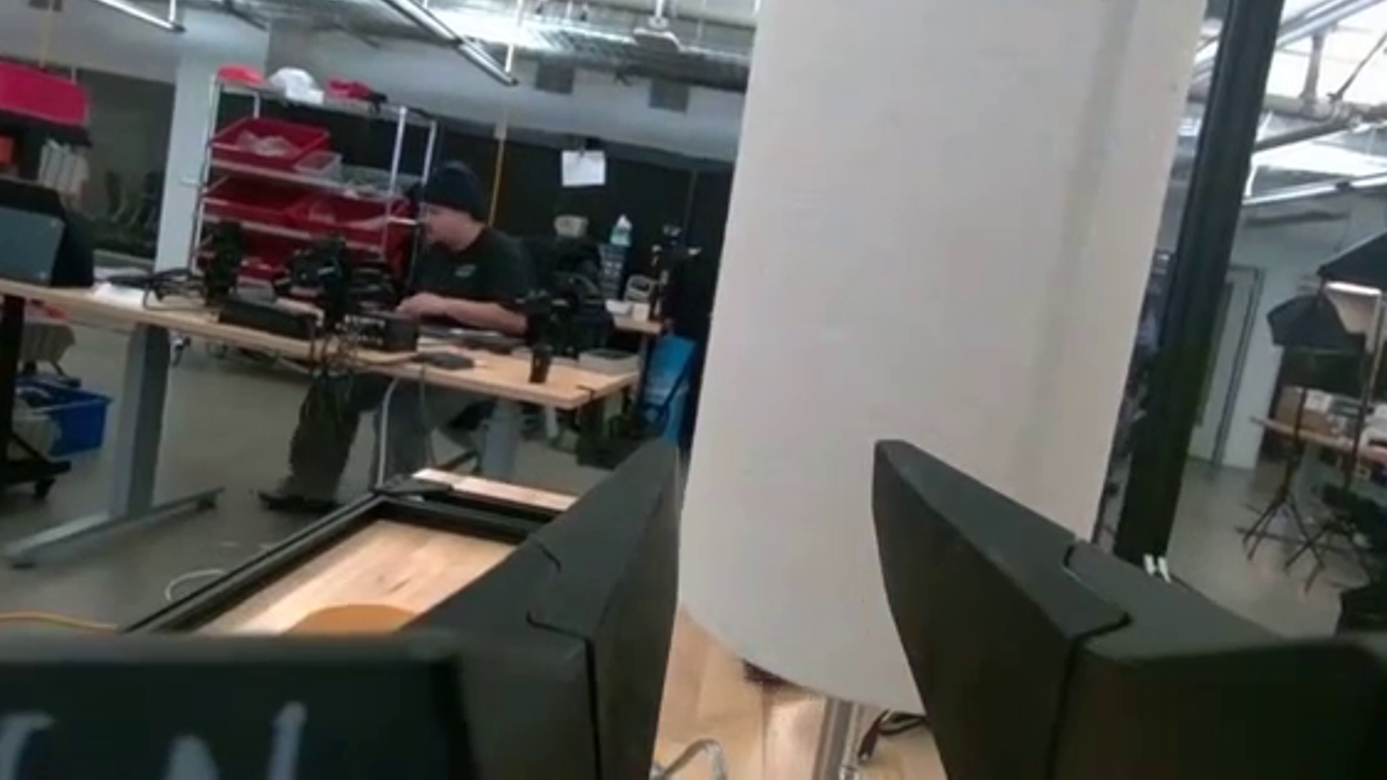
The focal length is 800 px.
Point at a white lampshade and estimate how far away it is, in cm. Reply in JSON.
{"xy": [951, 285], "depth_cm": 24.9}
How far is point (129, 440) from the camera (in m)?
2.666
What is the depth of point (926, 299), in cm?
25.1
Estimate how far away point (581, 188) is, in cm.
494.4
